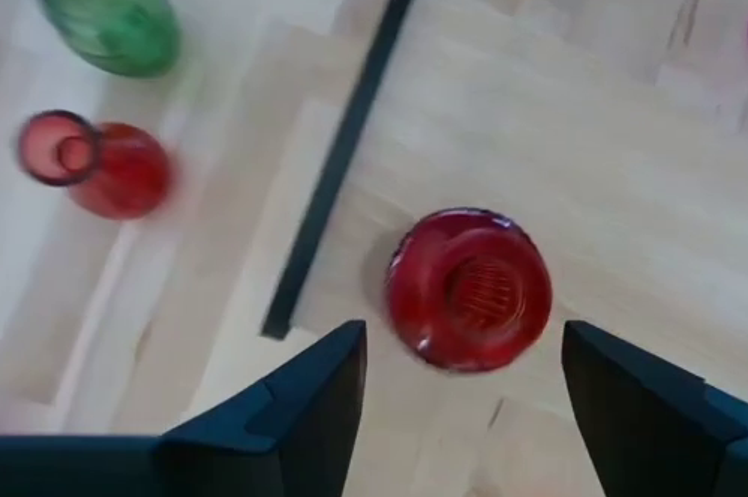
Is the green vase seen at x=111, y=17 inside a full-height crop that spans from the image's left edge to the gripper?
yes
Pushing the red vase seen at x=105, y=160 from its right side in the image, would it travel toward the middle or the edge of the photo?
the edge
